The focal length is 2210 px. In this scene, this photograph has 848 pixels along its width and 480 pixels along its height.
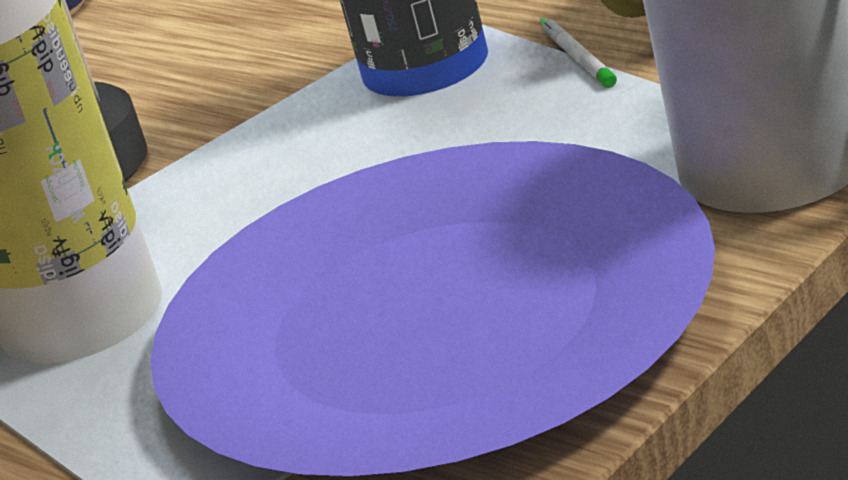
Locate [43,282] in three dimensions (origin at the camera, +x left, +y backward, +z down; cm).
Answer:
(16.2, -93.8, 1.8)

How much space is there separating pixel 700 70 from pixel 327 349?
0.19m

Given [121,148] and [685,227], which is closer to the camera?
[685,227]

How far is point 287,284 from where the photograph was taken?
958mm

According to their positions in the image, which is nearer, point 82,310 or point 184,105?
point 82,310

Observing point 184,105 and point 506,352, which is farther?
point 184,105

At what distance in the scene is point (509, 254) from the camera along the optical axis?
94.1 centimetres

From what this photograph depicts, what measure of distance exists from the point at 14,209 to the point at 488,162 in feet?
0.70

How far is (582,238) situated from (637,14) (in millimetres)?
179

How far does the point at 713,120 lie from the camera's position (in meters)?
0.91

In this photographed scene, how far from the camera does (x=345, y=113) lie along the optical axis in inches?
43.14

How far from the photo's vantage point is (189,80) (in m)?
1.18

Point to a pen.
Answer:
(579,53)

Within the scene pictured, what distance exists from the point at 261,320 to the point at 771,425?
1.23m

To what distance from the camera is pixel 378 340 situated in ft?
2.98

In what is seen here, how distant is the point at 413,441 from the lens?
831 mm

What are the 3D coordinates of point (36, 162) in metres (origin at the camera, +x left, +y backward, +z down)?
(0.160, -0.911, -0.032)

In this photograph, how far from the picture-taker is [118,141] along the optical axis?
1.08 meters
